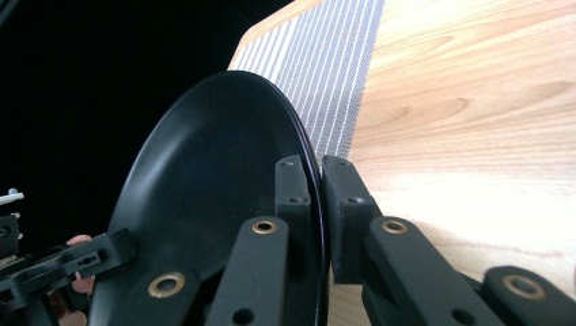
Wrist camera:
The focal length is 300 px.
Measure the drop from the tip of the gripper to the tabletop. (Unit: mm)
110 mm

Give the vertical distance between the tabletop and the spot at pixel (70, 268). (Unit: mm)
139 mm

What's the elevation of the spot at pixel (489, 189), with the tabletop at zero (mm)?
0 mm

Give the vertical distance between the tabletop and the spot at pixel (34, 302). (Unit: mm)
148 mm

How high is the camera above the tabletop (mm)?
187 mm

